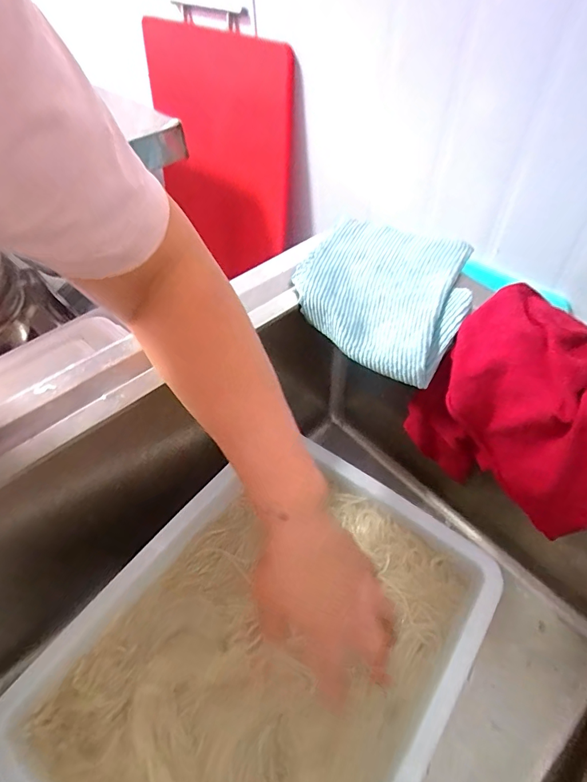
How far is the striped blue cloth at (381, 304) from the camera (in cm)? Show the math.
Edge pixels: (309, 252), (456, 334)
Real size ≈ 16.3 cm
Size in the image = √((456 − 309)² + (334 − 252)²) = 168 px
Focal length ≈ 430 px
Depth = focal length × real size ÷ size in the image = 430 × 16.3 ÷ 168 = 41.7 cm
